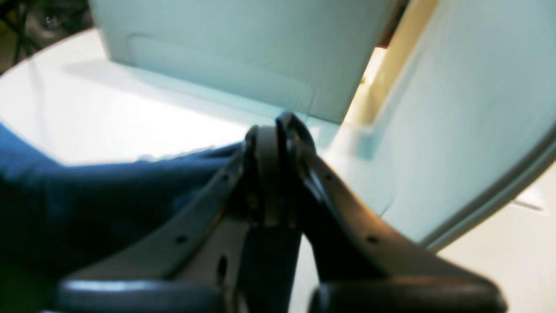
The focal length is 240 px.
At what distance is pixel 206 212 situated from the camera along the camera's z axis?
0.220ft

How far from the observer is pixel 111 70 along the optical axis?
64.3 cm

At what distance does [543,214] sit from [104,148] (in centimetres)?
102.0

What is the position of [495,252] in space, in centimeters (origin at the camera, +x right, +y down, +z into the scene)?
(43.8, 19.4, 47.4)

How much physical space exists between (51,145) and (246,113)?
0.402 metres

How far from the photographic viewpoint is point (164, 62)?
66.3cm

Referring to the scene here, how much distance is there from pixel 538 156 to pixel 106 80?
79.7 centimetres

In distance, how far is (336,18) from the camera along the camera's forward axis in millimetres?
508

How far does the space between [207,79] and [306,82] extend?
0.898 ft

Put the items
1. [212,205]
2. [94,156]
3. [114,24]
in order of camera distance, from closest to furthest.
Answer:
1. [212,205]
2. [94,156]
3. [114,24]

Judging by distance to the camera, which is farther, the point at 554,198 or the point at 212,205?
the point at 554,198

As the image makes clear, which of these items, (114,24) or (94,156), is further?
(114,24)

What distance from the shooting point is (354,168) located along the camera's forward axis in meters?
0.561

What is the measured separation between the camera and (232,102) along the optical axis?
0.652 meters

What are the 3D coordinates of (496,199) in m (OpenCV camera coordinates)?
(0.167, 0.033, 0.180)

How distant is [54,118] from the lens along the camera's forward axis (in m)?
0.496

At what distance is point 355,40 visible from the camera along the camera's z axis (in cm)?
52.7

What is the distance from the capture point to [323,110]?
2.153 feet

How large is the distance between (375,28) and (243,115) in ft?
1.189

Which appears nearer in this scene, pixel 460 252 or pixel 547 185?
pixel 460 252

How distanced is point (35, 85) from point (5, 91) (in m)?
0.053

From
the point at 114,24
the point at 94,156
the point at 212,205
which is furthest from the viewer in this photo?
the point at 114,24

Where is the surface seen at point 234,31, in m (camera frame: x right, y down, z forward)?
(-0.105, -0.299, 0.566)
